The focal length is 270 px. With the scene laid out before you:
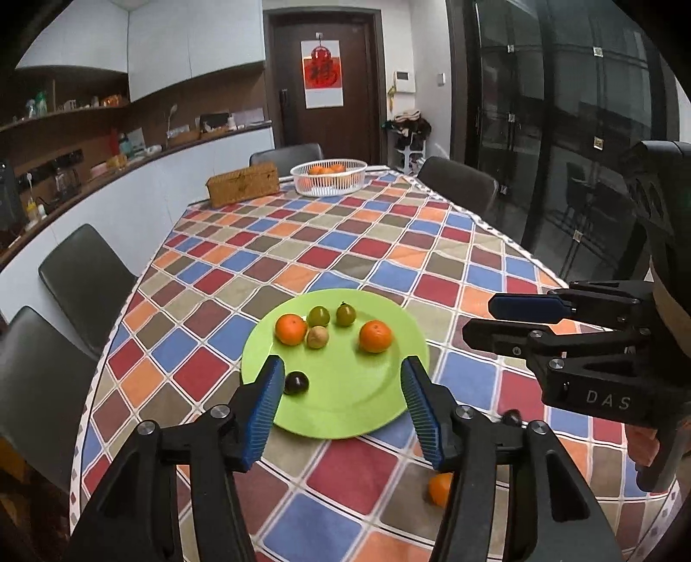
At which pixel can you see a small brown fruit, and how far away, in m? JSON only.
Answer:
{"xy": [317, 336], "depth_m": 0.317}

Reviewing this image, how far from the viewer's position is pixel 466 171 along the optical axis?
26.96 inches

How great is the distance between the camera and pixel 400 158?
202.3 cm

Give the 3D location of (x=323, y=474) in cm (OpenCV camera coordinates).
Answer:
(-1.8, 17.0, 20.9)

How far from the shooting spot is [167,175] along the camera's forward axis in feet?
4.813

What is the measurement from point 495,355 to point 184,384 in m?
0.410

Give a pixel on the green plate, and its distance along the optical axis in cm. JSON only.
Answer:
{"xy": [345, 415], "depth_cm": 24.6}

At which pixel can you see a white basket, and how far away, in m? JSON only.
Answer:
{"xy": [328, 176], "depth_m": 0.730}

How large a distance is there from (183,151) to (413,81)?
76.93 inches

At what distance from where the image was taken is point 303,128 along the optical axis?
6.487 feet

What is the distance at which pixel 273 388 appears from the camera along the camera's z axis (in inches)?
4.16

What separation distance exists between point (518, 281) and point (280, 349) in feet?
1.407

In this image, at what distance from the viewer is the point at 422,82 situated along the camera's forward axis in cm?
163.8

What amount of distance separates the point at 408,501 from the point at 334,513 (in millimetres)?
68

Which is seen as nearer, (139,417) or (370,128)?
(139,417)

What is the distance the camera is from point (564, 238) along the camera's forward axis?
1.031m

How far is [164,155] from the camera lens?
54.41 inches

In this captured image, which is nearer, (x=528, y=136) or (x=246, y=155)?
(x=528, y=136)

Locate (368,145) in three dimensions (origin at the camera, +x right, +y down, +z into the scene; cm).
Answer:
(24.2, -139.6, 222.2)

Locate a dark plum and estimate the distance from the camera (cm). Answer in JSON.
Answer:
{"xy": [296, 383], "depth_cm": 26.7}

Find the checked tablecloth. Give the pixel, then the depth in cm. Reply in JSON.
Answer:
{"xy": [328, 250], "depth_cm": 52.6}

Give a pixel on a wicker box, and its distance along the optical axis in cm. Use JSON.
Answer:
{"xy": [242, 184], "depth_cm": 81.1}

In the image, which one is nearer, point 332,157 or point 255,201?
point 255,201
